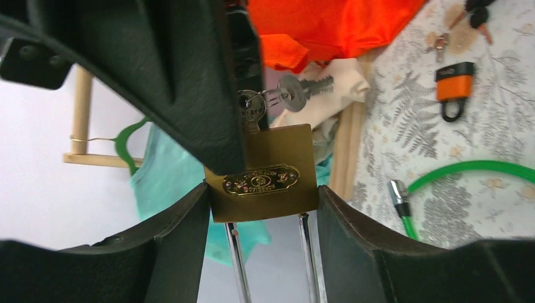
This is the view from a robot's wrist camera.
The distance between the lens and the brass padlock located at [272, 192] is 137 mm.
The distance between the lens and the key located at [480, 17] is 332 mm.
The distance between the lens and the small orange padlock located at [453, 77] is 339 mm.
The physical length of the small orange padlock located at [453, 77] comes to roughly 70 mm.
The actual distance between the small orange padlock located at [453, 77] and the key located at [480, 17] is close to 77 mm.
